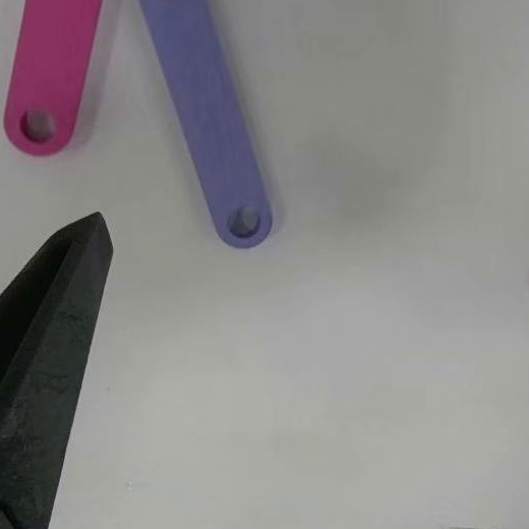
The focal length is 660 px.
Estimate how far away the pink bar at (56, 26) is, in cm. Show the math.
Real size ≈ 1.9 cm
Edges: (22, 20), (95, 34)
Size in the image = √((95 - 22)² + (34 - 20)²) = 74 px
Depth = focal length × real size / size in the image = 660 × 1.9 / 74 = 16.9 cm
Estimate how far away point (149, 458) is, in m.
0.22
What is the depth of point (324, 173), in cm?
20.9
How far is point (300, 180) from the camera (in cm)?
20.8
